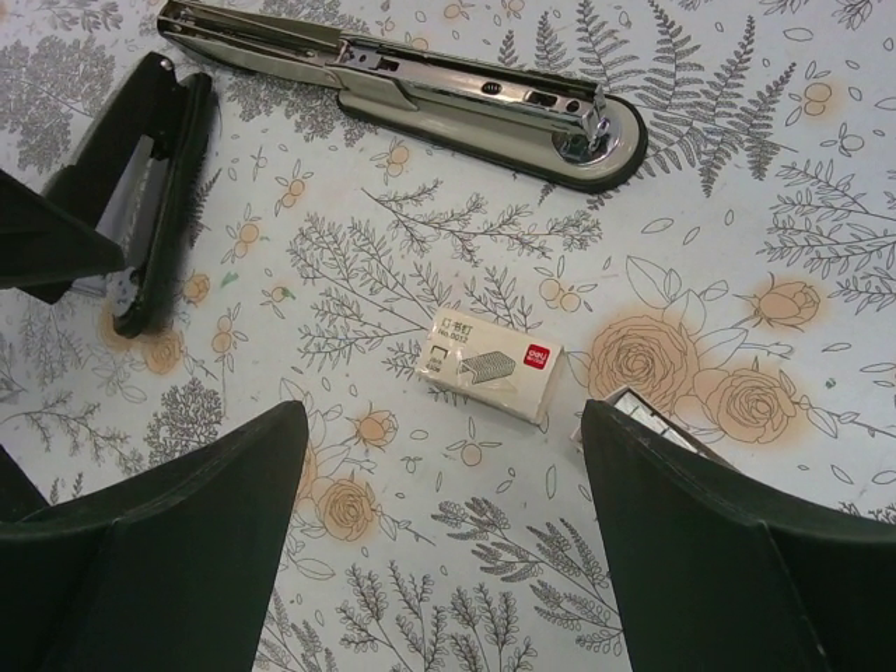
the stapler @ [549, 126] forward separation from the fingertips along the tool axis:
12.7 centimeters
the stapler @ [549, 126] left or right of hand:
right
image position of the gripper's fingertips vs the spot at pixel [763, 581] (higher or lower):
higher
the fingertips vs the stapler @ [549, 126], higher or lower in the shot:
lower
